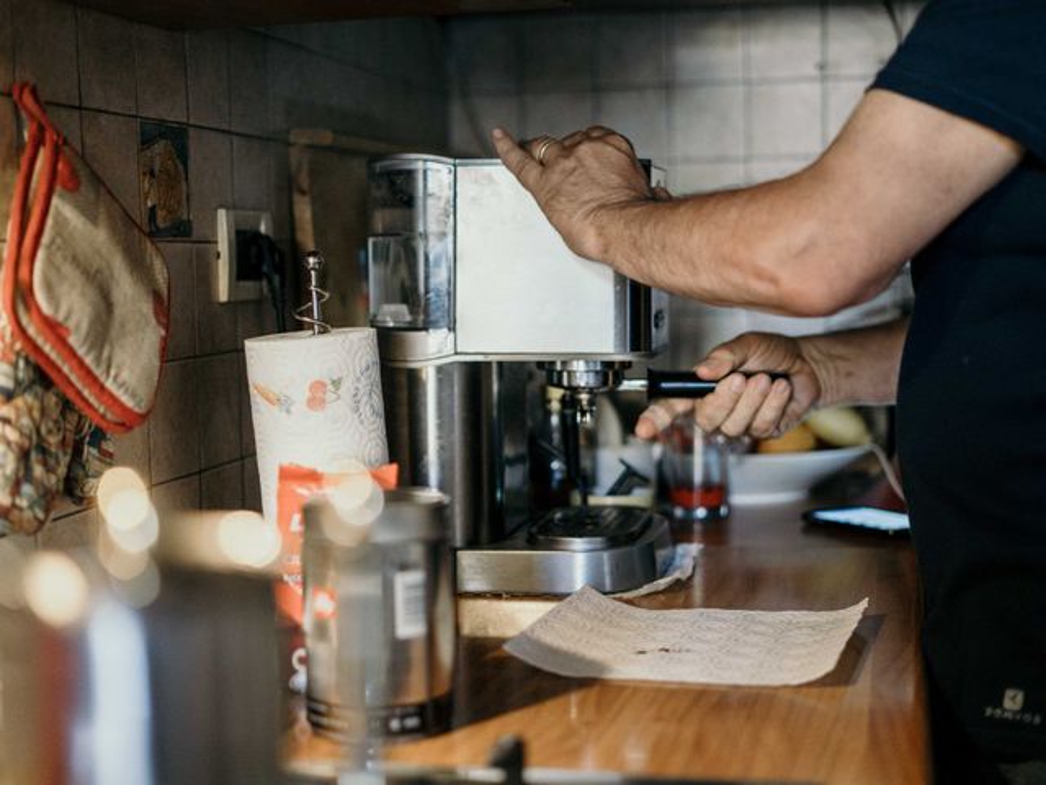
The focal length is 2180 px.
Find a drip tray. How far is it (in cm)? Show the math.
Position in the image: (571, 553)
Endpoints: (458, 571), (670, 538)
Size in the image = √((670 − 458)² + (571 − 538)²) = 215 px
Real size ≈ 16.3 cm
Depth = focal length × real size ÷ size in the image = 2180 × 16.3 ÷ 215 = 165.3 cm
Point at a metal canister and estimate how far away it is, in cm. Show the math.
Position in the image: (381, 619)
Endpoints: (375, 736), (391, 491)
Size in the image = √((391 − 375)² + (736 − 491)²) = 246 px
Real size ≈ 14.9 cm
Depth = focal length × real size ÷ size in the image = 2180 × 14.9 ÷ 246 = 132.0 cm
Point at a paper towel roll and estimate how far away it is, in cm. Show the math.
Position in the image: (314, 403)
Endpoints: (273, 520), (340, 329)
Size in the image = √((340 − 273)² + (520 − 329)²) = 202 px
Real size ≈ 13.8 cm
Depth = focal length × real size ÷ size in the image = 2180 × 13.8 ÷ 202 = 148.9 cm
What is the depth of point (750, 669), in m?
1.460
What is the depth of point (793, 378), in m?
1.771
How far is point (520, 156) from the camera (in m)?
1.602
